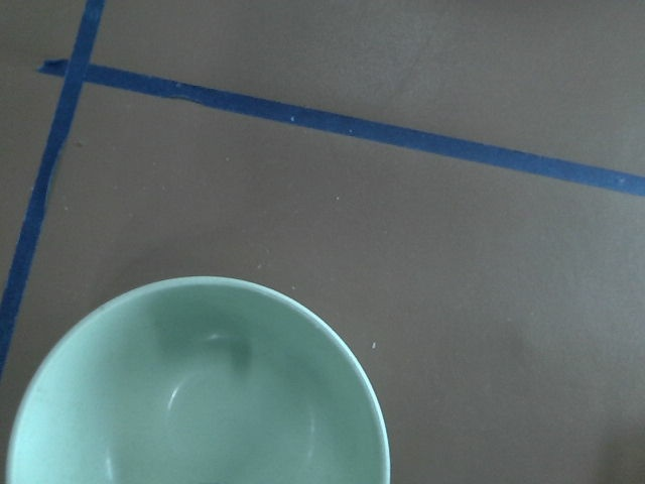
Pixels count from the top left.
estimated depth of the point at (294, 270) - 23 cm
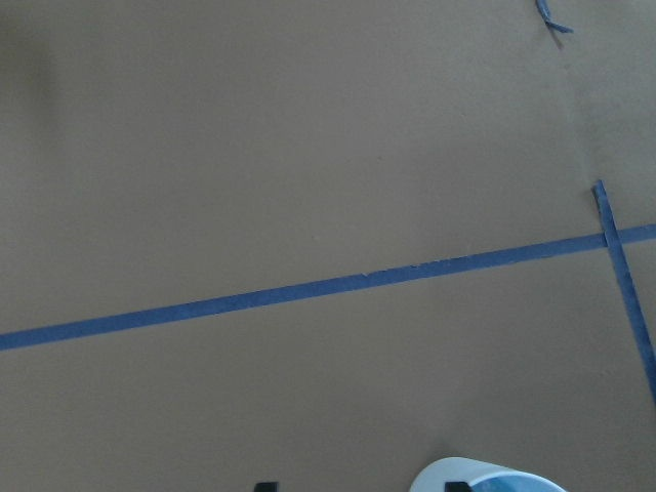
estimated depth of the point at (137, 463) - 28 cm
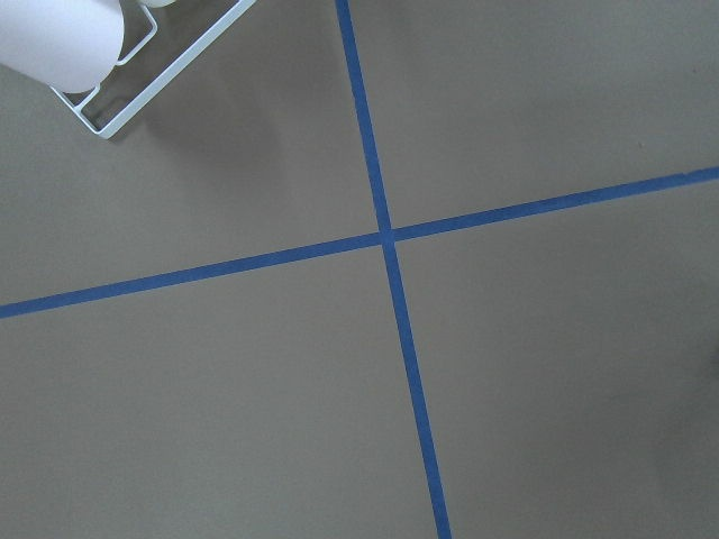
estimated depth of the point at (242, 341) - 41 cm
